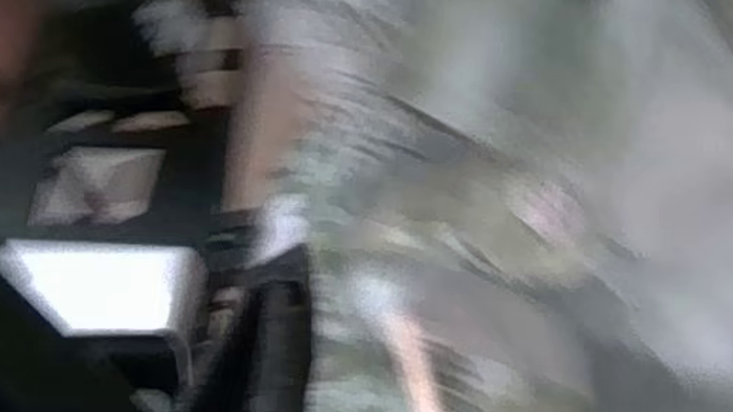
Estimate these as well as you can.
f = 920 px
Tell me which of point (220, 110) and point (137, 266) sits nearer to the lens.
point (137, 266)
is the camera less than 100 cm away from point (156, 141)
Reply YES or NO.
YES
What is the depth value of point (120, 264)? I need it in cm. Just the number.
51.6
Tell me the distance from the viewpoint to point (141, 178). I need it in cm. Just the number.
56.6
